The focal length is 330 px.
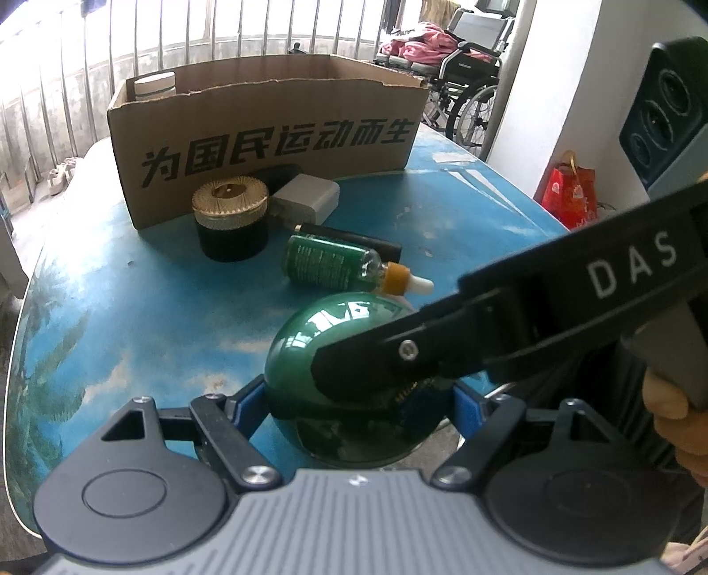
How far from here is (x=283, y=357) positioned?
12.2 cm

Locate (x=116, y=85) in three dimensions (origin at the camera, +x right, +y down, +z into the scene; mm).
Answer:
(-1366, -1232, 1168)

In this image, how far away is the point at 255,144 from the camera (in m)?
0.252

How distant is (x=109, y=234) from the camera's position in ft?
0.779

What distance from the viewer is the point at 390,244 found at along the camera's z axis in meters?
0.234

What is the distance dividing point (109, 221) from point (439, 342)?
325 millimetres

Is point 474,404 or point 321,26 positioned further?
point 321,26

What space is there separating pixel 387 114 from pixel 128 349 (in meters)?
0.310

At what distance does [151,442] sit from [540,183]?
4.562 feet

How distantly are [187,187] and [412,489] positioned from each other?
28.0cm

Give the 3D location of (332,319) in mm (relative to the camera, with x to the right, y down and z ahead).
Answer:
(-10, 6, 130)

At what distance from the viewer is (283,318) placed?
8.05 inches

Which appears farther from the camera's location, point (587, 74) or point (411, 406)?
point (587, 74)

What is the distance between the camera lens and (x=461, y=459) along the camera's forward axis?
0.066m

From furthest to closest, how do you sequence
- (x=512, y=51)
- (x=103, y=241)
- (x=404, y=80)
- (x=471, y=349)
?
(x=512, y=51) > (x=404, y=80) > (x=103, y=241) > (x=471, y=349)

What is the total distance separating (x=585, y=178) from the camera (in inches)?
40.29

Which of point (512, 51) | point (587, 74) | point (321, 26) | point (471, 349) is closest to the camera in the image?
point (471, 349)

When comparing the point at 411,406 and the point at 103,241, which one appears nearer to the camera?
the point at 411,406

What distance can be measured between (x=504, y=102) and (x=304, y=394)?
1581 mm

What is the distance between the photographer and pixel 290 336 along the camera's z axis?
0.127 meters

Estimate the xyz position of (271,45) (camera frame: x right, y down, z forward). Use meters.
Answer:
(-0.504, -1.513, 1.446)

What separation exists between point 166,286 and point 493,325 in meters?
0.217

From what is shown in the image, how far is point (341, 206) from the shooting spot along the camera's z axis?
0.985 ft
